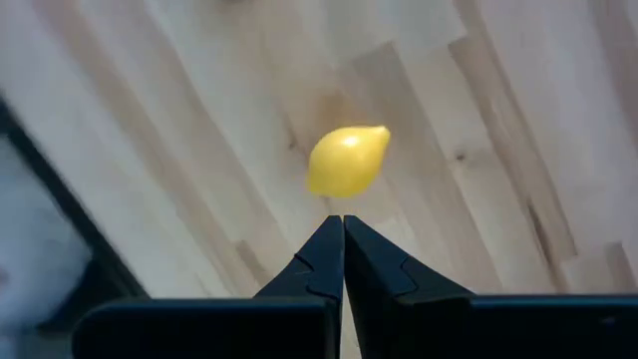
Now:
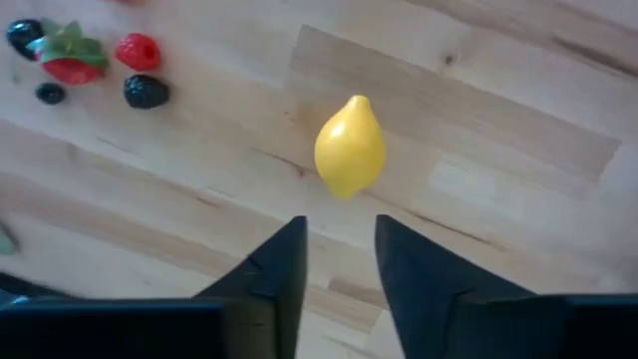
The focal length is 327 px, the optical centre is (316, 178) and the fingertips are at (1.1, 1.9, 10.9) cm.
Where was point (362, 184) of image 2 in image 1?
[334, 195]
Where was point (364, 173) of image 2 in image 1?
[343, 187]
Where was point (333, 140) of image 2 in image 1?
[341, 146]
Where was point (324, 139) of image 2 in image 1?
[334, 140]
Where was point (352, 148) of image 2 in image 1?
[351, 163]
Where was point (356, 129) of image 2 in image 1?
[365, 151]
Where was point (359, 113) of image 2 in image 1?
[377, 141]
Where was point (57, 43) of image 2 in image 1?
out of view
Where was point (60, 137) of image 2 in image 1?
out of view
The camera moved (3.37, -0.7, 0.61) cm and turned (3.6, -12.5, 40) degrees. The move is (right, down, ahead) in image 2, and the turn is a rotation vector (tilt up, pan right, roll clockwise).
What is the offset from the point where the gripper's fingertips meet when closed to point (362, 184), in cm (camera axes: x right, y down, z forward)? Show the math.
In image 1: (334, 195)
Lens distortion: small
Corrected for the turn = (334, 195) rotated by (-3.6, 12.5, -40) degrees = (416, 174)
Parallax in x = 416 − 362 = 54 px
Pixels from centre = 416 − 316 = 100 px
Depth = (focal length × move right − pixels from centre × move ahead) ÷ parallax = (327 × 3.37 − 100 × 0.61) ÷ 54 = (1101.99 − 61) ÷ 54 = 1040.99 ÷ 54 = 19.3 cm
Right of the camera = (x − centre x) × depth ÷ focal length = (362 − 316) × 19.3 ÷ 327 = 2.7 cm
Down from the camera = (y − centre y) × depth ÷ focal length = (184 − 178) × 19.3 ÷ 327 = 0.4 cm
Offset = (right, down, depth) − fingertips = (2.7, 0.4, 19.3) − (1.1, 1.9, 10.9) = (1.6, -1.5, 8.4) cm
Would closing now pinch that exact spot? no
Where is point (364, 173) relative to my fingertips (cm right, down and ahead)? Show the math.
In image 1: (343, 187)
Lens distortion: small
Corrected for the turn = (343, 187) rotated by (-3.6, 12.5, -40) degrees = (418, 162)
Parallax in x = 418 − 364 = 54 px
Pixels from centre = 418 − 316 = 102 px
Depth = (focal length × move right − pixels from centre × move ahead) ÷ parallax = (327 × 3.37 − 102 × 0.61) ÷ 54 = (1101.99 − 62.22) ÷ 54 = 1039.77 ÷ 54 = 19.3 cm
Right of the camera = (x − centre x) × depth ÷ focal length = (364 − 316) × 19.3 ÷ 327 = 2.8 cm
Down from the camera = (y − centre y) × depth ÷ focal length = (173 − 178) × 19.3 ÷ 327 = -0.3 cm
Offset = (right, down, depth) − fingertips = (2.8, -0.3, 19.3) − (1.1, 1.9, 10.9) = (1.7, -2.2, 8.4) cm
Would closing now pinch that exact spot? no
